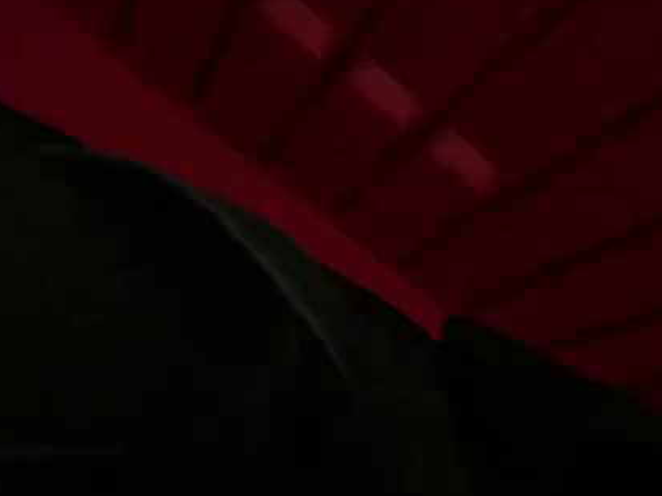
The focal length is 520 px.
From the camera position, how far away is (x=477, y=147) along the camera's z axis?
14.5 cm

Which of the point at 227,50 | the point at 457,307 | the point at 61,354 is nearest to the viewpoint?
the point at 61,354

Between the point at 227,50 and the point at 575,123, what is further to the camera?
the point at 227,50

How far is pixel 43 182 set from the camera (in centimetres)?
13.7

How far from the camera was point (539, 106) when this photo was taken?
12.9 cm

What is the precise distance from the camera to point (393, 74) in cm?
14.1

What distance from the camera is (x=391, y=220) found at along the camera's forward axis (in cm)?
18.0

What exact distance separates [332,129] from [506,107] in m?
0.054

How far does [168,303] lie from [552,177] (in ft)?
0.361

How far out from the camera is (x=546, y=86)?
0.411 feet

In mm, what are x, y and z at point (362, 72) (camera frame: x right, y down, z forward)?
(9, -49, 145)

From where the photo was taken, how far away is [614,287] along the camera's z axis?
0.520 feet

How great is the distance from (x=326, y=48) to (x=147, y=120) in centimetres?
7.2

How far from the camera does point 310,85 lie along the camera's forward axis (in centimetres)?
15.5

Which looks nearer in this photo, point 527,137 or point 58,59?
point 527,137

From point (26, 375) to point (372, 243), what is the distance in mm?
118

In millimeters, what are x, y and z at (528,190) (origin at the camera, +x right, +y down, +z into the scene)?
(56, -16, 148)

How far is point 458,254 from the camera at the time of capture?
0.177 metres

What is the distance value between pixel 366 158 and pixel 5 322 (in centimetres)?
11.0

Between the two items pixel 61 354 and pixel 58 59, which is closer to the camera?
pixel 61 354

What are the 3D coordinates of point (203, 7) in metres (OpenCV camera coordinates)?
(-0.038, -0.072, 0.153)

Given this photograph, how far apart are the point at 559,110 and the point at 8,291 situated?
14.4 centimetres

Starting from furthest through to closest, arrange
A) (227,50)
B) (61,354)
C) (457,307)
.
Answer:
(457,307) > (227,50) > (61,354)
